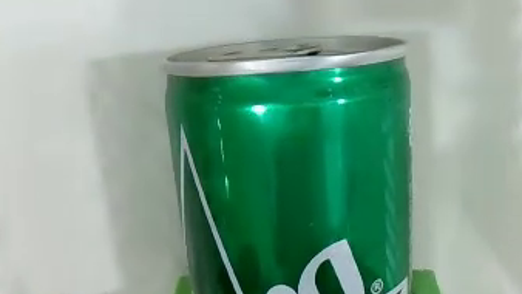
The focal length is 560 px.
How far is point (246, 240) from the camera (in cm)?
10.0
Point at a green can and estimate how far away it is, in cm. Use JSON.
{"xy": [288, 206], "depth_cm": 9.8}
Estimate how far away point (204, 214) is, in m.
0.102
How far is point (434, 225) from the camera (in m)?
0.170
